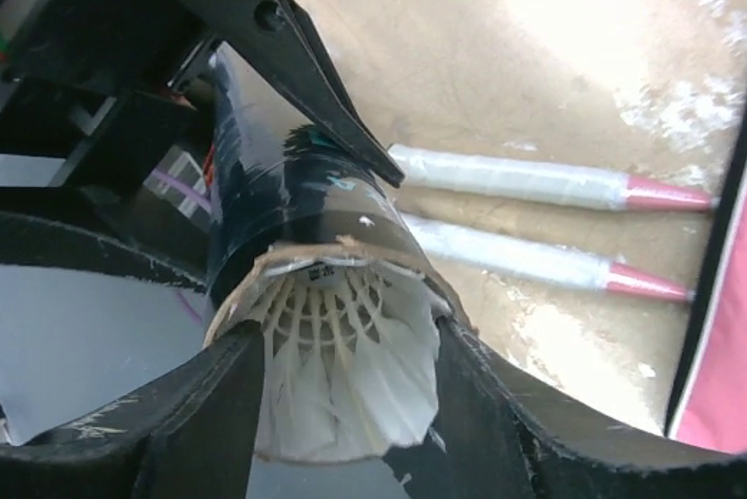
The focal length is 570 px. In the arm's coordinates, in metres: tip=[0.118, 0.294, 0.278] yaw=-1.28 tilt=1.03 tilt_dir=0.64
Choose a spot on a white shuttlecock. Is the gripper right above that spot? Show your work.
White shuttlecock: pixel (351, 340)
Spot straight below the gripper: (370, 328)
Offset right in the image ≈ -0.006 m
Offset up in the image ≈ -0.002 m
Image right, in the arm's axes = (cos(yaw), sin(yaw)) = (cos(-1.28), sin(-1.28)) = (0.287, -0.958)
Image up, in the arm's axes = (-sin(yaw), cos(yaw)) = (0.958, 0.287)
Move = offset right · image right + offset up · image up = -0.006 · (0.287, -0.958) + (-0.002) · (0.958, 0.287) = (-0.004, 0.005) m
Target = tip + move = (0.118, 0.294) + (-0.004, 0.005) = (0.114, 0.299) m
Distance to move = √((-0.004)² + 0.005²) = 0.006 m
Lined up (within 0.02 m)? 0.006 < 0.02, so yes
